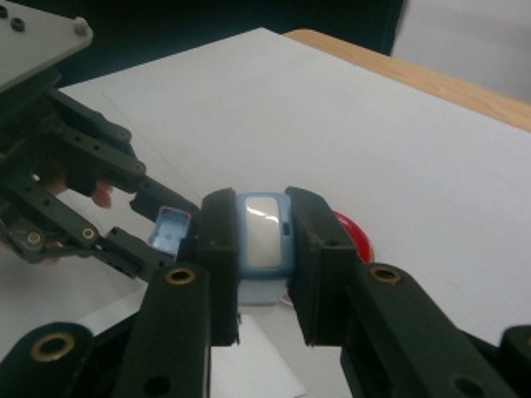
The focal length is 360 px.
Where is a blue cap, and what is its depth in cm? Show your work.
Pixel: (170, 229)
Endpoints: (162, 252), (177, 209)
Apparent size = √((177 − 162)² + (252 − 209)²) = 46 px
Physical size ≈ 2.4 cm
Depth = focal length × physical size / apparent size = 360 × 2.4 / 46 = 18.8 cm
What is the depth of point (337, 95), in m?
0.417
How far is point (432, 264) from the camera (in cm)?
24.1
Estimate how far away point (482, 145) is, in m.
0.333
